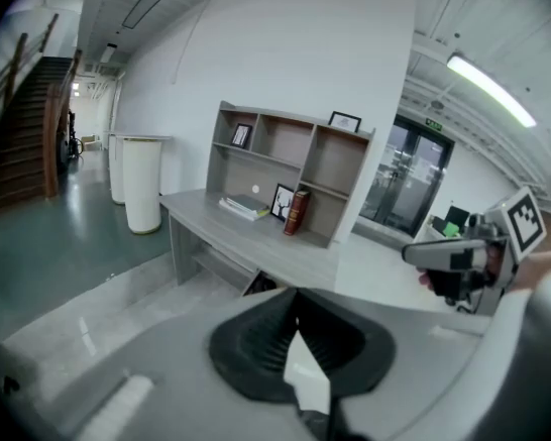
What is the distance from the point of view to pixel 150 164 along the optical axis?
0.932m

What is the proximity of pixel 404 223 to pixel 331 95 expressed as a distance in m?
3.464

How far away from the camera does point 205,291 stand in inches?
43.95

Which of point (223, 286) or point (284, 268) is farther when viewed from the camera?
point (223, 286)

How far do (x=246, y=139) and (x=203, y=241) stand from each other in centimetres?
82.9

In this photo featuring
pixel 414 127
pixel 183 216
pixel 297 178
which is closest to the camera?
pixel 183 216

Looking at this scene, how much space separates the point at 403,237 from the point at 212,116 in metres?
4.071

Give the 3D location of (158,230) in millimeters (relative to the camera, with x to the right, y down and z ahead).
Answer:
(-1005, 94, 1161)

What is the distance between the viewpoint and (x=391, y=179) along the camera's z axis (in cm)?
264.2

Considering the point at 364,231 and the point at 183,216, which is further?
the point at 364,231

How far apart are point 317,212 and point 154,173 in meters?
1.229

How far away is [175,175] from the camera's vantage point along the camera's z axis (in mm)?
1364

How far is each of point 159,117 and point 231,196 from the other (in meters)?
1.419

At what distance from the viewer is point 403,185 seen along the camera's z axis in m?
2.560

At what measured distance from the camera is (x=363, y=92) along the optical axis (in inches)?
21.77

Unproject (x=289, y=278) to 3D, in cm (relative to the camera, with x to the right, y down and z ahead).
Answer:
(4.8, 21.1, 53.7)

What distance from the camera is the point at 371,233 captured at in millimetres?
3001

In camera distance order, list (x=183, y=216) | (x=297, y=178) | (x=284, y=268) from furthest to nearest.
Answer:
1. (x=297, y=178)
2. (x=183, y=216)
3. (x=284, y=268)

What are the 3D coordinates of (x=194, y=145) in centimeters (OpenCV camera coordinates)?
(-70.0, -62.4, 114.4)

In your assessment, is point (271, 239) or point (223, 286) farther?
point (223, 286)

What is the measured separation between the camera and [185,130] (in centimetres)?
114.7

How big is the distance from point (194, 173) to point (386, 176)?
134.37 inches

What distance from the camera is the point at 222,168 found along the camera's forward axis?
1045 millimetres
